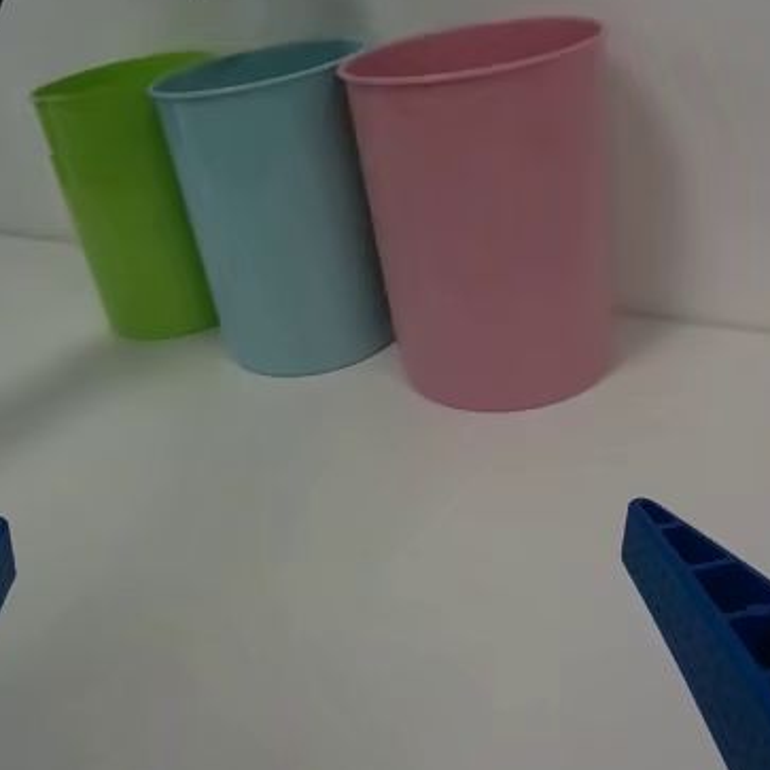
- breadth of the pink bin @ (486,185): 12.7cm
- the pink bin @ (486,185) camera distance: 43.5cm
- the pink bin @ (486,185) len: 24.5cm
